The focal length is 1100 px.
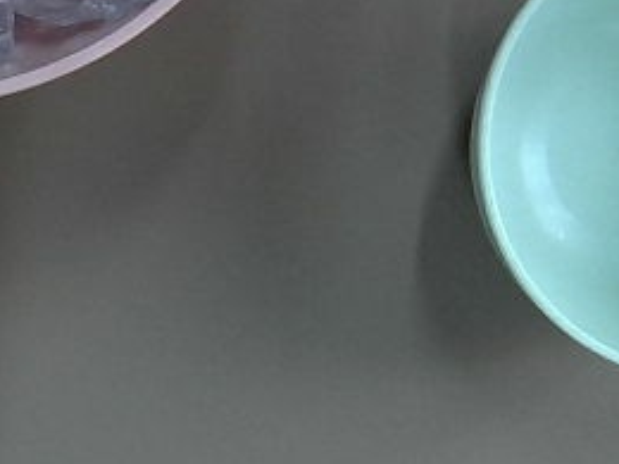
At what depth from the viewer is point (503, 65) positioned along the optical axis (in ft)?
1.050

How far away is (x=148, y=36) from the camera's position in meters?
0.357

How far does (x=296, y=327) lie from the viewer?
14.50 inches

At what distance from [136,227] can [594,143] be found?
0.153 metres

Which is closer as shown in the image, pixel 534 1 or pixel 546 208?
pixel 534 1

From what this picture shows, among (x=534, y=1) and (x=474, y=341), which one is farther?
(x=474, y=341)

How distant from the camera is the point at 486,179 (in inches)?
12.61

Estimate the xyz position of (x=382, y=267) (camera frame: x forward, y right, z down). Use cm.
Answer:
(37.3, 2.4, 1.2)

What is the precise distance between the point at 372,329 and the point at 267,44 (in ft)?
0.331

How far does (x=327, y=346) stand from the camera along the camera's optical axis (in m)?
0.370

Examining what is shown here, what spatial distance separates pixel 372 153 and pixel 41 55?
0.124m

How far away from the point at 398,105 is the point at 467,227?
4.7 centimetres

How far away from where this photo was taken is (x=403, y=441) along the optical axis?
0.376 meters

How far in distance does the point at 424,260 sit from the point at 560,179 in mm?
51

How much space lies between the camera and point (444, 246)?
1.237ft

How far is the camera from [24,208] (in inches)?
13.82

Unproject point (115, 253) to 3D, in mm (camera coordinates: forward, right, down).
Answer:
(357, -63, 7)

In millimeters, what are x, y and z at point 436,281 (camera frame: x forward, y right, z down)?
(377, 42, 17)

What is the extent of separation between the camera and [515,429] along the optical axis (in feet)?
1.256
